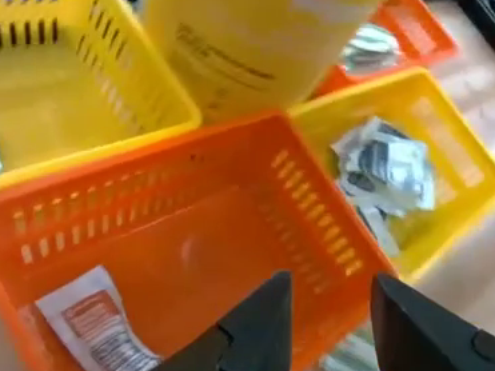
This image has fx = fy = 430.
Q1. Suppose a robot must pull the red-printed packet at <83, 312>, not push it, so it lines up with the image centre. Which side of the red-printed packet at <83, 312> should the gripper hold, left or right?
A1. right

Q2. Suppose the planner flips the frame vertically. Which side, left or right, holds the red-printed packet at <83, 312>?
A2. left

